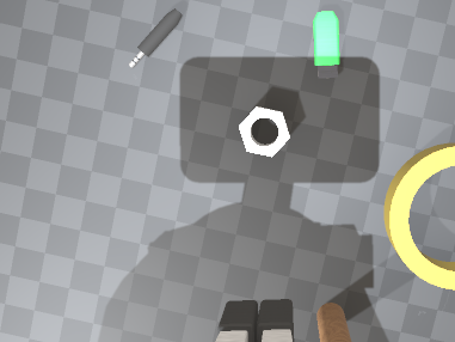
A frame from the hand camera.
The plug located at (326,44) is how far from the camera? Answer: 39.5 centimeters
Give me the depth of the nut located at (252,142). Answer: 40.0 centimeters
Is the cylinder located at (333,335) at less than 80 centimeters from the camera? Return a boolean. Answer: true
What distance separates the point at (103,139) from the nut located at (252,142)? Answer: 11.2 centimeters
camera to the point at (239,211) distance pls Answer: 42.4 centimeters
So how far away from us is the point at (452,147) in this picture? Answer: 37.9 centimeters
